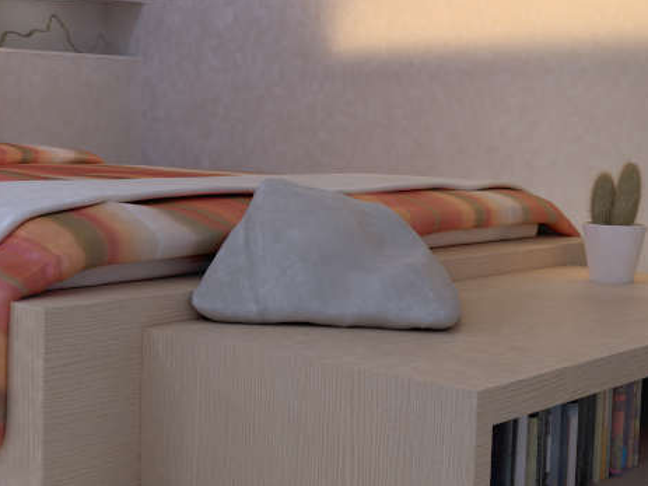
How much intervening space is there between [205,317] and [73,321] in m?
0.31

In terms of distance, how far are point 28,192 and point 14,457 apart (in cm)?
55

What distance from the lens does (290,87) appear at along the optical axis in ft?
18.2

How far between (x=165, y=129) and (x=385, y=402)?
4.44m

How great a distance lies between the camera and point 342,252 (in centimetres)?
222

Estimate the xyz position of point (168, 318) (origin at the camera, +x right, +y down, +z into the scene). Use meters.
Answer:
(-0.27, 0.13, 2.12)

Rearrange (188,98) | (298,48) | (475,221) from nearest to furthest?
(475,221)
(298,48)
(188,98)

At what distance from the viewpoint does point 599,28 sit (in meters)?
4.66

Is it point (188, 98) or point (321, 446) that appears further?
point (188, 98)

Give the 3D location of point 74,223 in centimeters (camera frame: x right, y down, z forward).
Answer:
(-43, -3, 211)

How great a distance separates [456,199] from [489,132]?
1.95 metres

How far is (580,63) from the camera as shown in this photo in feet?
15.5

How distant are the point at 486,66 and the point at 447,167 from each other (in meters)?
0.43

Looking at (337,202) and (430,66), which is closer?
(337,202)

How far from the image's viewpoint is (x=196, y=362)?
78.6 inches

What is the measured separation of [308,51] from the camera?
5.49 metres

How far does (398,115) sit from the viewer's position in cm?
522

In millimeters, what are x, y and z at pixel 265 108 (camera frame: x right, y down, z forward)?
(-269, -613, 5660)

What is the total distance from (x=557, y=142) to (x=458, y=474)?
10.6ft

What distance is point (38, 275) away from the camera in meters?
1.99

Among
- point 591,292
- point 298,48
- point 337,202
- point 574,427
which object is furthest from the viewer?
point 298,48

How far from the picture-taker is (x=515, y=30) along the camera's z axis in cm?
486

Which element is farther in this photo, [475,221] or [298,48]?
[298,48]
